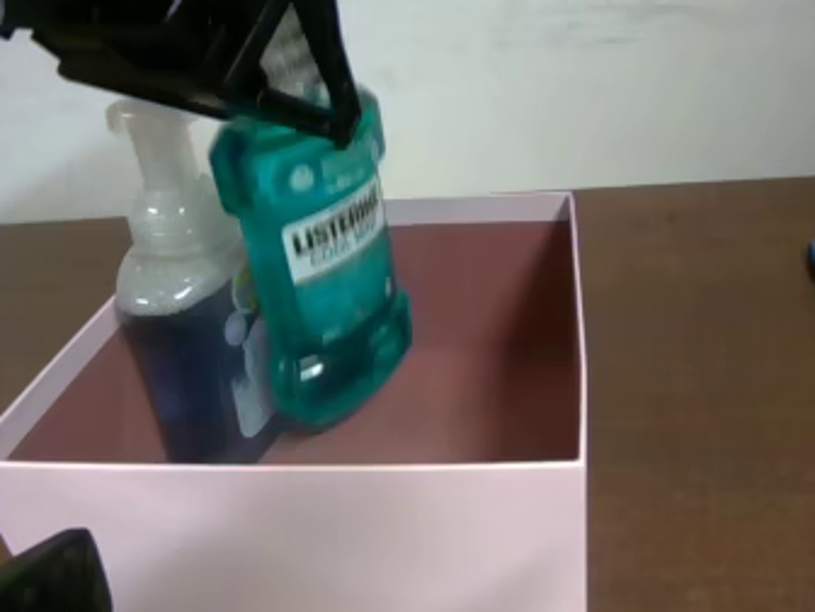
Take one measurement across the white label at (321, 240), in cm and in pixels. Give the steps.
Physical size ≈ 4.4 cm
Edges: (287, 260), (380, 207)
Apparent size = √((380 - 287)² + (260 - 207)²) = 107 px
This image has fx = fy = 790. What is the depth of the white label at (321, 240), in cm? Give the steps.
Depth = focal length × physical size / apparent size = 790 × 4.4 / 107 = 32.5 cm
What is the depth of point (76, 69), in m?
0.246
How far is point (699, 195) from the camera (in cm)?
59.8
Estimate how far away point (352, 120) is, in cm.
29.2
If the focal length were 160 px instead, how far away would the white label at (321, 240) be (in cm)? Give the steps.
Depth = focal length × physical size / apparent size = 160 × 4.4 / 107 = 6.6 cm
